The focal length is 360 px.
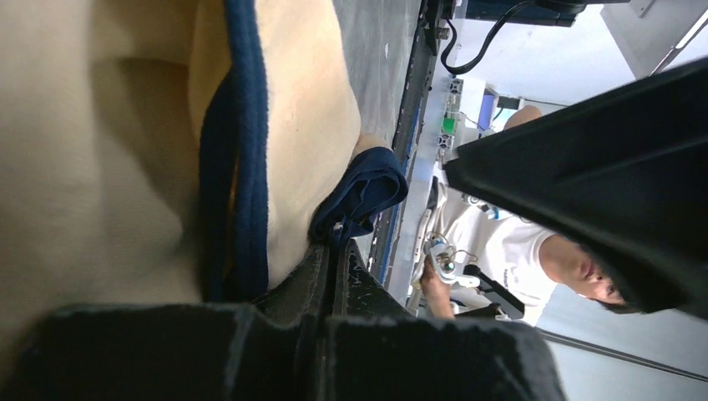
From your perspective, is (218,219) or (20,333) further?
(218,219)

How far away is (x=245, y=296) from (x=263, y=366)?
43 millimetres

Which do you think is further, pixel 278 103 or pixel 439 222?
pixel 439 222

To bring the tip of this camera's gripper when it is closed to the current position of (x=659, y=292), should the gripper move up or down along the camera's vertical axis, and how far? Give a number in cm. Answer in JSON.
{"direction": "down", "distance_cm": 2.3}

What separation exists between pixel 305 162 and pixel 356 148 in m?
0.045

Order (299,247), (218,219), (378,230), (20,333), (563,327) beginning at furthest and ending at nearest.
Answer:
1. (563,327)
2. (378,230)
3. (299,247)
4. (218,219)
5. (20,333)

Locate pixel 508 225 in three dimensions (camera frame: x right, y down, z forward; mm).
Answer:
(491, 70, 1133)

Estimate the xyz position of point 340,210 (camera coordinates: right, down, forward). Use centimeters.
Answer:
(-0.5, 0.3, 13.3)

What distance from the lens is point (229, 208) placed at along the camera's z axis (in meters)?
0.068

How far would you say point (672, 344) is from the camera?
226.7cm

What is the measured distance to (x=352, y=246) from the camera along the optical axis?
0.128 metres

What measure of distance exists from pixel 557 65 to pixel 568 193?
2.040m

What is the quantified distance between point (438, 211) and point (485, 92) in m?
1.542

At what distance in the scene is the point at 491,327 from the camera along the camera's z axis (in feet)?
0.108

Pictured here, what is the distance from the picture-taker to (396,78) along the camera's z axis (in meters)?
0.245

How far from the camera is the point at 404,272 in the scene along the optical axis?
1.907 feet

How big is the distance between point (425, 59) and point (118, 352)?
34.6 cm

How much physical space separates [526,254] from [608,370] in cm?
182.0

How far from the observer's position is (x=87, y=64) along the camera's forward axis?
0.050m

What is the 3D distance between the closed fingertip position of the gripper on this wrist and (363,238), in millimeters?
103

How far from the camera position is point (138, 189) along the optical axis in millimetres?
62

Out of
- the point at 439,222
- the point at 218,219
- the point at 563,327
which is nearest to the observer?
the point at 218,219

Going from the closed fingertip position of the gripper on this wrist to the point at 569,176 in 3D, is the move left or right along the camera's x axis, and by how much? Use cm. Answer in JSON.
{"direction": "right", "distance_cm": 8.3}

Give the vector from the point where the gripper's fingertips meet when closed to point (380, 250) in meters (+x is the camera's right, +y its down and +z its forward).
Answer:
(0.030, 0.024, 0.166)

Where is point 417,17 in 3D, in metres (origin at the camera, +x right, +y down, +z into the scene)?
(0.048, -0.139, 0.270)

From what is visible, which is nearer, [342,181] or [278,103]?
[278,103]

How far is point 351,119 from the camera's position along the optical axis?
116 millimetres
